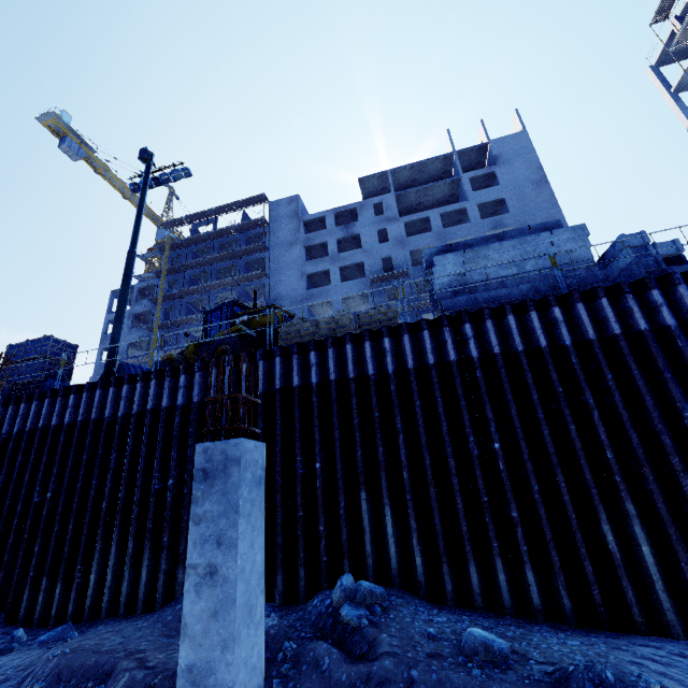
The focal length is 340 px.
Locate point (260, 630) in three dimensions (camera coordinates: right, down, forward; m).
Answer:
(-0.90, 3.10, 3.72)

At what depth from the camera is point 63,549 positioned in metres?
9.12

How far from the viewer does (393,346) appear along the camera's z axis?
8797 millimetres

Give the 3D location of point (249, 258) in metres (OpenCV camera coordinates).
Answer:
(-11.83, -10.75, 43.28)

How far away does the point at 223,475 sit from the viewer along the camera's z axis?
392cm

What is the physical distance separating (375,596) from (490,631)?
186cm

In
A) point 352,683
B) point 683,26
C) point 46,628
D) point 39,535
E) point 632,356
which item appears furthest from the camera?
point 683,26

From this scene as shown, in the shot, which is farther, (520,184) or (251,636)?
(520,184)

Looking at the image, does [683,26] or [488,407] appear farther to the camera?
[683,26]

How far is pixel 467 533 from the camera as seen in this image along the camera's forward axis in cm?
686

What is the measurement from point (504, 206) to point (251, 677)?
44.5 meters

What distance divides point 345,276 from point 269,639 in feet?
128

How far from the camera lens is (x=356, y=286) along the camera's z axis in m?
37.8

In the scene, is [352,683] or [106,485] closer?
[352,683]

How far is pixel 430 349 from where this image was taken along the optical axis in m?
8.41

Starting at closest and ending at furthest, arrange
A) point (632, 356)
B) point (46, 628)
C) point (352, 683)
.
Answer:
point (352, 683) < point (632, 356) < point (46, 628)

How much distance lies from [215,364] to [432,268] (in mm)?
6869

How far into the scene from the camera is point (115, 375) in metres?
11.8

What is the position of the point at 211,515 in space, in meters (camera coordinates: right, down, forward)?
(-1.46, 1.89, 3.79)

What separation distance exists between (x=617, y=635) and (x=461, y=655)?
10.3 ft

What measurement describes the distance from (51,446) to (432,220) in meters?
37.6

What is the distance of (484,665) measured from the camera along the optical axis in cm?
437

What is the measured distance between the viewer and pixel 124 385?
411 inches
